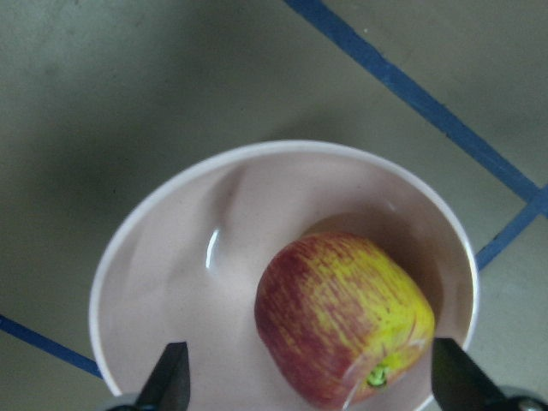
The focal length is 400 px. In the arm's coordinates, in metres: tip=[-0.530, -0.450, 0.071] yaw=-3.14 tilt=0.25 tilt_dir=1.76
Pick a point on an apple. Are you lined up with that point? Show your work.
Apple: at (342, 317)
Going straight down, the gripper lands at: (306, 349)
Gap right in the picture ~ 0.014 m
Gap up in the picture ~ 0.016 m
Picture right, in the arm's axes = (cos(yaw), sin(yaw)) = (cos(-3.14), sin(-3.14)) = (-1.000, -0.002)
Picture up, in the arm's axes = (-sin(yaw), cos(yaw)) = (0.002, -1.000)
Move = gap right * picture right + gap up * picture up = 0.014 * (-1.000, -0.002) + 0.016 * (0.002, -1.000) = (-0.014, -0.016) m
Target = tip + move = (-0.530, -0.450) + (-0.014, -0.016) = (-0.544, -0.466) m
Length of the move = sqrt((-0.014)**2 + (-0.016)**2) = 0.021 m
Lined up (within 0.02 m)? 0.021 >= 0.02, so no
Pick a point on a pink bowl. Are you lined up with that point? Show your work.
Pink bowl: at (170, 282)
Going straight down, the gripper lands at: (306, 349)
Gap right in the picture ~ -0.063 m
Gap up in the picture ~ 0.005 m
Picture right, in the arm's axes = (cos(yaw), sin(yaw)) = (cos(-3.14), sin(-3.14)) = (-1.000, -0.002)
Picture up, in the arm's axes = (-sin(yaw), cos(yaw)) = (0.002, -1.000)
Move = gap right * picture right + gap up * picture up = -0.063 * (-1.000, -0.002) + 0.005 * (0.002, -1.000) = (0.063, -0.005) m
Target = tip + move = (-0.530, -0.450) + (0.063, -0.005) = (-0.467, -0.455) m
Length of the move = sqrt(0.063**2 + (-0.005)**2) = 0.063 m
Lined up (within 0.02 m)? 0.063 >= 0.02, so no
